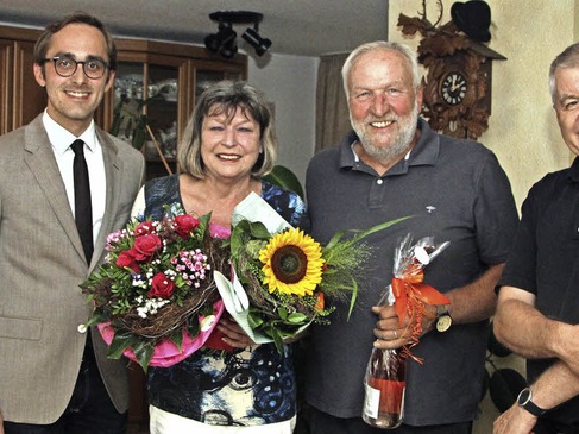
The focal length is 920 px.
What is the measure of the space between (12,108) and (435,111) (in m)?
3.79

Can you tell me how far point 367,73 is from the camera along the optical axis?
271cm

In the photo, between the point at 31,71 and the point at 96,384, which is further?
the point at 31,71

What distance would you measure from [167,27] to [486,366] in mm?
4092

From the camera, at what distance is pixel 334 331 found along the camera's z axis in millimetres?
2675

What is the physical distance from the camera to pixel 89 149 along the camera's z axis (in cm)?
279

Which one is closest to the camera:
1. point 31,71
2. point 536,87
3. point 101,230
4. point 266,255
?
point 266,255

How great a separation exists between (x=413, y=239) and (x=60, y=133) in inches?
42.4

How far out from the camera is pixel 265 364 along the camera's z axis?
101 inches

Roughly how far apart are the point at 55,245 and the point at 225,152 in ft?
1.78

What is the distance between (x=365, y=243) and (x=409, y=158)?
289 millimetres

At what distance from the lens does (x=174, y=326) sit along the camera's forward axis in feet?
7.55

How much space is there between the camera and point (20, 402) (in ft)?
8.66

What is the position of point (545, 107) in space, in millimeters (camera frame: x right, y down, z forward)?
(1239, -531, 4441)

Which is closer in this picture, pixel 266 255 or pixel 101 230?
pixel 266 255

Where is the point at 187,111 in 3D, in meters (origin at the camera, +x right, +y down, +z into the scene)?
(-0.87, -0.90, 7.91)

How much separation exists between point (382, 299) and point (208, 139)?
674 millimetres

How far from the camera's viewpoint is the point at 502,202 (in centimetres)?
262

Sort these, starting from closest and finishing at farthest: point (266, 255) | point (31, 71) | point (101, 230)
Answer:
point (266, 255)
point (101, 230)
point (31, 71)

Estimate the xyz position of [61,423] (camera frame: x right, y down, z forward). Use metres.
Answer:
(-0.66, 0.60, 2.69)

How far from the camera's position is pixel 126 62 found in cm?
763

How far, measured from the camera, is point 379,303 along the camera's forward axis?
102 inches
